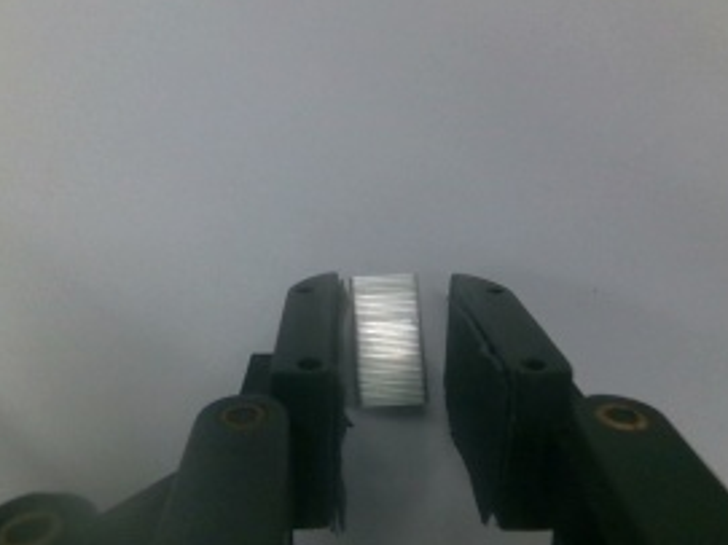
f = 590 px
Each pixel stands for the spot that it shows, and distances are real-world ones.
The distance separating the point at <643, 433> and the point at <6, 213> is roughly 4.8 inches.
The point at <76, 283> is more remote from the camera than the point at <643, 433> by 2.1 inches.
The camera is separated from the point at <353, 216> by 4.7 inches.
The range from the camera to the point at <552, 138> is 4.9 inches.
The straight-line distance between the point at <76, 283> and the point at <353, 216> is 2.3 inches.
